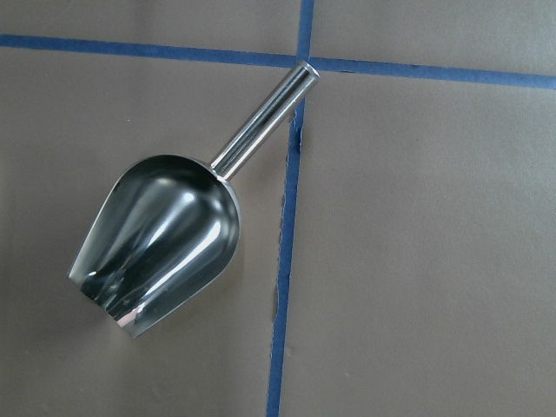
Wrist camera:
Operator: How far back from the lens is the spot at pixel (x=172, y=305), in metres? Answer in a sentence.
Robot: The spot at pixel (x=172, y=305) sits 0.297 metres from the camera.
Operator: please estimate depth for the spot at pixel (x=496, y=58)
Report lengths in metres. Answer in a sentence.
Robot: From where the picture was taken, the spot at pixel (x=496, y=58) is about 0.318 metres away.
Operator: The spot at pixel (x=494, y=281) and the spot at pixel (x=496, y=58): distance, in metres? Answer in a sentence.
Robot: The real-world distance between the spot at pixel (x=494, y=281) and the spot at pixel (x=496, y=58) is approximately 0.177 metres.
Operator: How far is the spot at pixel (x=180, y=191) from where the picture was taken, in metres? Answer in a sentence.
Robot: Looking through the camera, the spot at pixel (x=180, y=191) is about 0.283 metres away.
